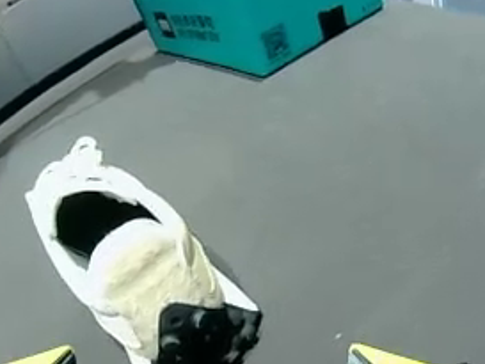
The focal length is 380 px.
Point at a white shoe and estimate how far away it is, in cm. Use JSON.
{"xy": [127, 254], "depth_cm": 17.0}
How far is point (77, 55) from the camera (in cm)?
230.4
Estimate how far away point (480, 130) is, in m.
0.282
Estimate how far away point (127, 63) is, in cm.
78.5
